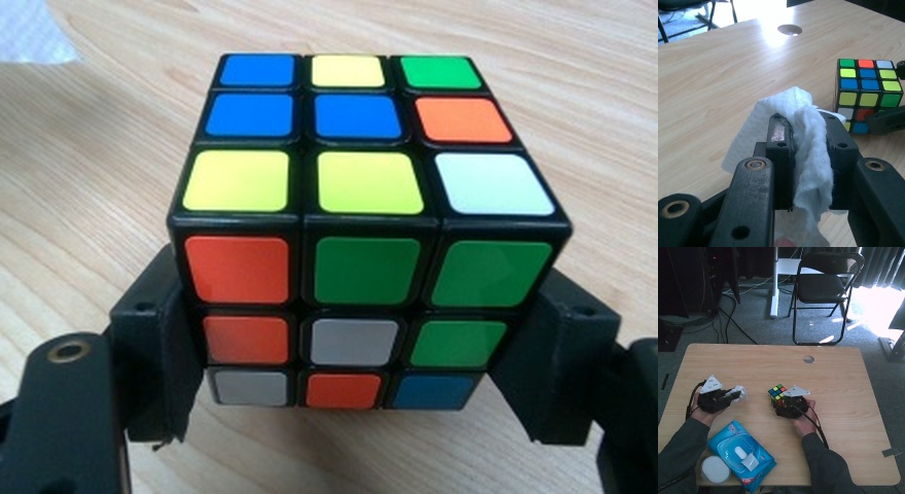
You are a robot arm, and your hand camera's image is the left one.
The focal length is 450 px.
From this photo, how wide is the cube at (362, 225)? Measure in m. Just the number.
Answer:
0.051
Need depth of the cube at (362, 225) from the camera. Measure in m. Just the number.
Answer:
0.056
